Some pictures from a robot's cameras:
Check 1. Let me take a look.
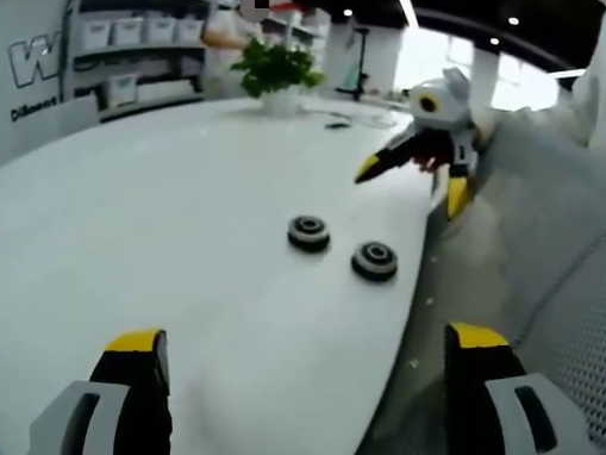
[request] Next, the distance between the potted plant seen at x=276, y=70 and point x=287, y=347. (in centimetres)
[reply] about 89.7 cm
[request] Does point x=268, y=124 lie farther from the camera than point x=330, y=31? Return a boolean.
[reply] false
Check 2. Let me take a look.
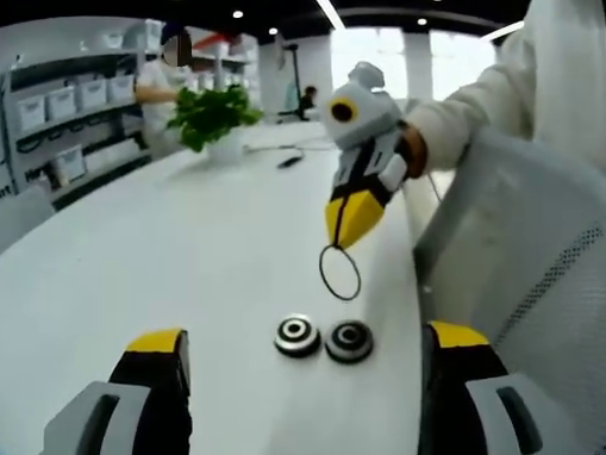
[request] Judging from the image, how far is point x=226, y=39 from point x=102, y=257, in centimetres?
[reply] about 386.9 cm
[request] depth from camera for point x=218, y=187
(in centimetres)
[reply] about 65.0 cm
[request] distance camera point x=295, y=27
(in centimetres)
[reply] about 380.9 cm
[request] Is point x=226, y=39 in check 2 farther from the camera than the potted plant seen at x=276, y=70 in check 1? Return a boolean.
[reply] true
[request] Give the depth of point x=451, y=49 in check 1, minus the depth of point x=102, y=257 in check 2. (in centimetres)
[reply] 279.7 cm
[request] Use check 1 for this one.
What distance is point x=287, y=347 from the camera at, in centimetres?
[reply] about 16.2 cm
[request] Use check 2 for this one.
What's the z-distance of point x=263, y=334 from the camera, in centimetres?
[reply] about 23.9 cm
